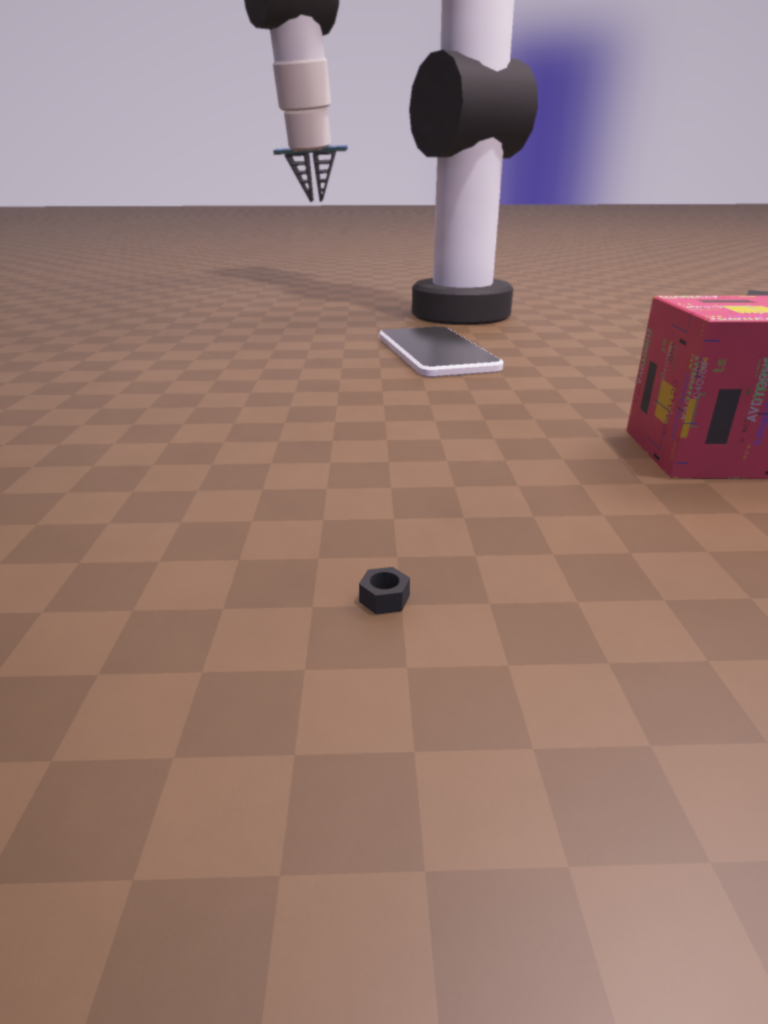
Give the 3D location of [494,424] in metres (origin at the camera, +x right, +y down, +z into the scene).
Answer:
(0.069, -0.054, 0.376)

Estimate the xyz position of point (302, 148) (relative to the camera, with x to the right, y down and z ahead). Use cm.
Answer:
(-11.1, -49.6, 82.5)

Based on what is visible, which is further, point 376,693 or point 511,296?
point 511,296

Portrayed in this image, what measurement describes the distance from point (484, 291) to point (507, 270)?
46.8 centimetres

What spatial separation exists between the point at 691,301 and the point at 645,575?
0.164 m

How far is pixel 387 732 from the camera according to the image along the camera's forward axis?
0.541 ft

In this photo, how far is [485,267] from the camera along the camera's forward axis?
0.636 meters

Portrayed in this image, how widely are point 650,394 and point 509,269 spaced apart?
809 mm

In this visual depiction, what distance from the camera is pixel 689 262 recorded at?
1.136 m

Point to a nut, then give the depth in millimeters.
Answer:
(384,597), 207 millimeters

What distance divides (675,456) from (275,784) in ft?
0.808

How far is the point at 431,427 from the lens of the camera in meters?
0.371

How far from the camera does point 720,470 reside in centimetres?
30.3

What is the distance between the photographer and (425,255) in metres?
1.258

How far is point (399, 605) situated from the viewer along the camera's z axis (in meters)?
0.210

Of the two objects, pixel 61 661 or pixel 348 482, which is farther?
pixel 348 482

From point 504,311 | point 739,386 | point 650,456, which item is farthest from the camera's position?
point 504,311

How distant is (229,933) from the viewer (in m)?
0.121
